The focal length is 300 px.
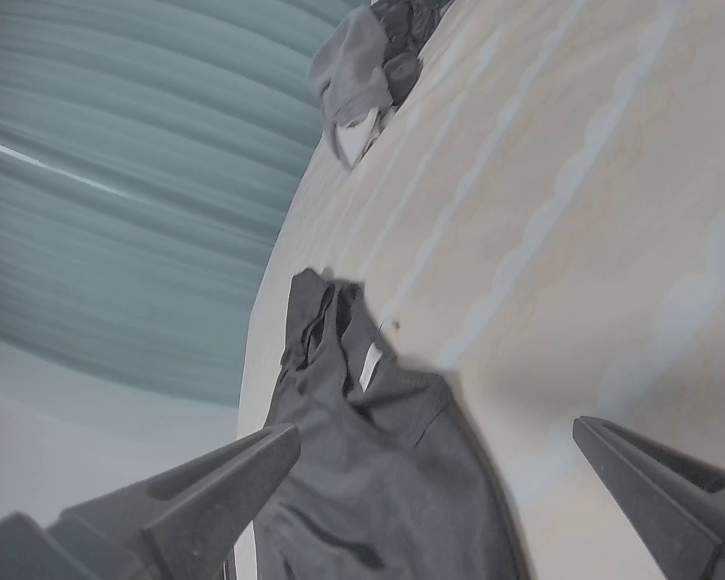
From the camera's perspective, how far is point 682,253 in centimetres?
6.2

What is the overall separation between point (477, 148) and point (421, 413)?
17.4cm

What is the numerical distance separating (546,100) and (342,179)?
0.39 meters

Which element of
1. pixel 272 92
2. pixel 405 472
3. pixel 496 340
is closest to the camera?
pixel 496 340

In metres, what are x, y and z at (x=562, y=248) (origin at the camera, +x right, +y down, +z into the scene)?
(0.084, -0.017, 0.109)

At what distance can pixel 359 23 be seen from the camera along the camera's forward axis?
1.156ft

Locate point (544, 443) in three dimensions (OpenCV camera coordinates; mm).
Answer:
(67, 61, 95)

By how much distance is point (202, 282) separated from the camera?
6.043 feet

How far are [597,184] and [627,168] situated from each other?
15 millimetres

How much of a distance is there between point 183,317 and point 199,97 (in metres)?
1.36

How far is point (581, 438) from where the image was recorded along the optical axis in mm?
76

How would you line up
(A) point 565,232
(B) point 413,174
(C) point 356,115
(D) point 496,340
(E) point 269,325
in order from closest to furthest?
1. (A) point 565,232
2. (D) point 496,340
3. (B) point 413,174
4. (C) point 356,115
5. (E) point 269,325

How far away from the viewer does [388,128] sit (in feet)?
1.11

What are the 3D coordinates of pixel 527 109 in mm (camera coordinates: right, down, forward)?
(95, -110, 145)

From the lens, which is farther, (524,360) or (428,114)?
(428,114)

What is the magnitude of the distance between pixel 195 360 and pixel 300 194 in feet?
5.82

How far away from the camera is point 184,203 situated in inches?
60.97

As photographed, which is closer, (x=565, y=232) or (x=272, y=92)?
(x=565, y=232)

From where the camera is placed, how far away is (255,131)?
1406 millimetres

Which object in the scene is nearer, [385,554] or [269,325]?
[385,554]

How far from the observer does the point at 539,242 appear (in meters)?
0.12

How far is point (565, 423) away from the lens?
3.53 inches

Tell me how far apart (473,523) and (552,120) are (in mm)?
204
